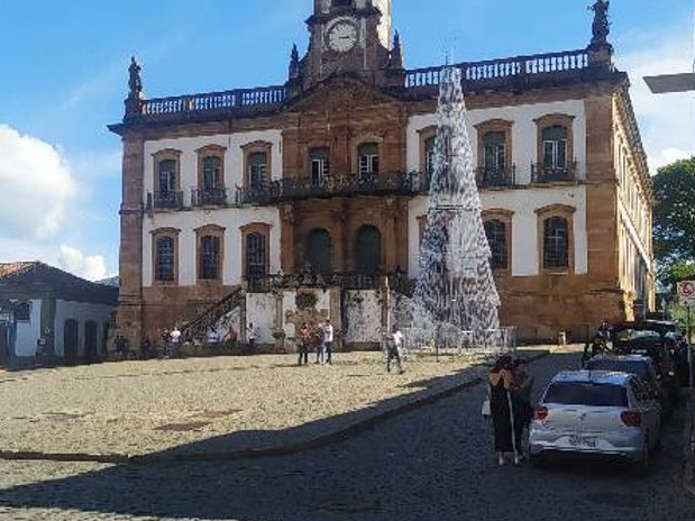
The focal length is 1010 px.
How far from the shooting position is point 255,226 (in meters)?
47.4

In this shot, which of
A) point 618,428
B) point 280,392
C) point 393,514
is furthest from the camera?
point 280,392

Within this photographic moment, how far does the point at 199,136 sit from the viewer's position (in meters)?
48.5

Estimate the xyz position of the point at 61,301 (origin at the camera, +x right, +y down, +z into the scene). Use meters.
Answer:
(-13.81, 1.98, 48.07)

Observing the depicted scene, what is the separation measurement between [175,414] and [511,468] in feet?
25.6

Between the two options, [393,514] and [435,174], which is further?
[435,174]

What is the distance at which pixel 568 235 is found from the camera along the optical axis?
42.3 meters

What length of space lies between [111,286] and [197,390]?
112 feet

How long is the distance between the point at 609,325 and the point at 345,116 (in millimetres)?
18454

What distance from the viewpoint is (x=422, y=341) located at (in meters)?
40.2

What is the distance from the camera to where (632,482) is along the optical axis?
12668 mm

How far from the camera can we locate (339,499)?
1079 centimetres

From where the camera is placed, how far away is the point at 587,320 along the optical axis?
136 feet

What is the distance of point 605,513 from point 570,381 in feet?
11.5

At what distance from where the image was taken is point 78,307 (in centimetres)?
4986

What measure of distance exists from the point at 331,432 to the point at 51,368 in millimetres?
25777

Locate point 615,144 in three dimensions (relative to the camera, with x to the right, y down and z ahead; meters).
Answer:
(11.23, -4.87, 42.69)

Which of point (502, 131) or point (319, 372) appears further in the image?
point (502, 131)

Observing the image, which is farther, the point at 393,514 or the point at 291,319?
the point at 291,319

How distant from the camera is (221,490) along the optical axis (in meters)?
11.3

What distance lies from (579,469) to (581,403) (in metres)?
0.95

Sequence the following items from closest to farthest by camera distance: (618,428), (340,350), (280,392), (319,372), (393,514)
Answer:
(393,514), (618,428), (280,392), (319,372), (340,350)

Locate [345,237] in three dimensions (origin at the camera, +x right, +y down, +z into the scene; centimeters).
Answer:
(-12, -104, 4557)
